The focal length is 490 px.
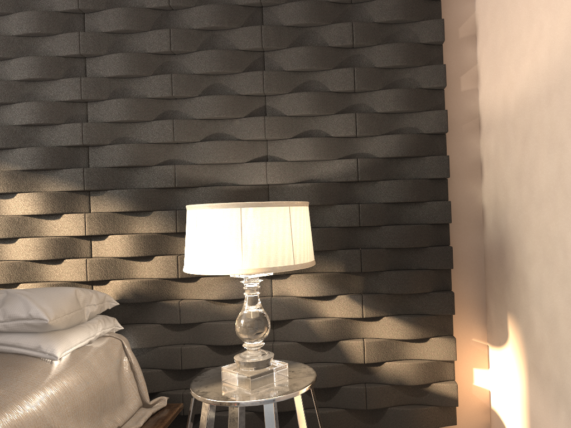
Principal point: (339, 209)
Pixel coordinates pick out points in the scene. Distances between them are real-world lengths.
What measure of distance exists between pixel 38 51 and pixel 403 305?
1.98 metres

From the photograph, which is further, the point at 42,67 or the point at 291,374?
the point at 42,67

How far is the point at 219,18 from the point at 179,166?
0.67 m

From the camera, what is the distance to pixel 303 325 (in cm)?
214

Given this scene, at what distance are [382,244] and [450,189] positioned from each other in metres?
0.41

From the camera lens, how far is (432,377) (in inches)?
84.6

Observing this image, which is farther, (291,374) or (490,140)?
(490,140)

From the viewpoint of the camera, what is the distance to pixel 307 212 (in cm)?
173

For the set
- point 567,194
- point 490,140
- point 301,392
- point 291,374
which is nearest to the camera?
point 567,194

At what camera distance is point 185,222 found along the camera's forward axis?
2.14 meters

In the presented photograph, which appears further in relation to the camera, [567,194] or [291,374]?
[291,374]

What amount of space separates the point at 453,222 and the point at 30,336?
1.71m

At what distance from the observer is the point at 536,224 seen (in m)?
1.58

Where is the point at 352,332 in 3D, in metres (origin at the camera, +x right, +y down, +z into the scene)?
(0.06, 0.55, 2.17)

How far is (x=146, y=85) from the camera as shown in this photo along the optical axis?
7.12ft

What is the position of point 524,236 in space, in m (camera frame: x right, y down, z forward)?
(0.64, 0.09, 1.70)

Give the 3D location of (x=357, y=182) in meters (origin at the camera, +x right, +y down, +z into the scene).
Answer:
(0.08, -0.12, 2.18)

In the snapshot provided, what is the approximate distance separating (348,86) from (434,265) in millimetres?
871

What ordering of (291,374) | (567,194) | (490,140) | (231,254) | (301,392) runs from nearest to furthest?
(567,194), (231,254), (301,392), (291,374), (490,140)

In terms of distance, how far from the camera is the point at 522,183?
1694mm

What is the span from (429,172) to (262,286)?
89 centimetres

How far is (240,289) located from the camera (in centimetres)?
215

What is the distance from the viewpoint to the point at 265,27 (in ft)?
7.04
